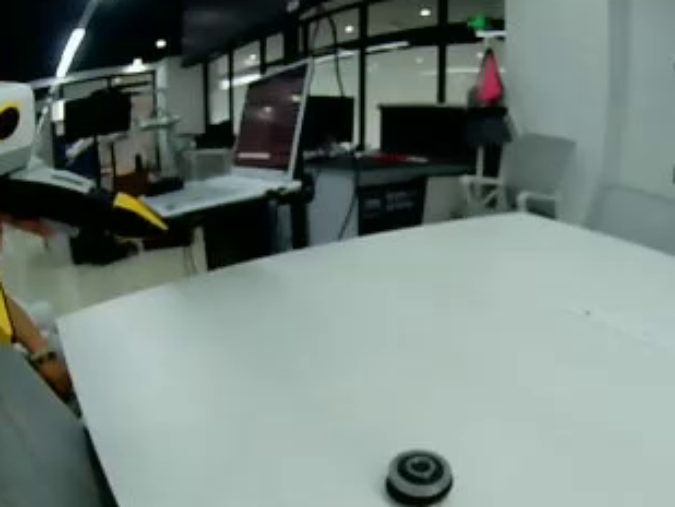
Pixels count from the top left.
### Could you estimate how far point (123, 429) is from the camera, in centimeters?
33.9 centimeters from the camera.

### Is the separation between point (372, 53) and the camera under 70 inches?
No

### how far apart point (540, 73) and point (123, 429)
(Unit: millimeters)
Close to 2601 millimeters.

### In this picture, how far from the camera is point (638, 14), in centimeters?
Point (638, 14) sits about 188.7 centimeters away.

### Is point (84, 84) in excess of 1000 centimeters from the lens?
No

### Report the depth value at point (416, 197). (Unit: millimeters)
The camera is 2454 millimeters from point (416, 197).

